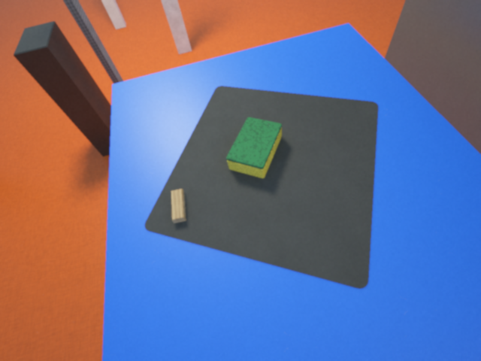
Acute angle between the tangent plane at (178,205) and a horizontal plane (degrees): 1
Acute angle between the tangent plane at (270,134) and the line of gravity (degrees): 90
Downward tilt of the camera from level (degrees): 56
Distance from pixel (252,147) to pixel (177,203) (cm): 15.9
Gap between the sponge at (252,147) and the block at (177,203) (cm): 9.0
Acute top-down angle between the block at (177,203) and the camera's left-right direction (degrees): 80
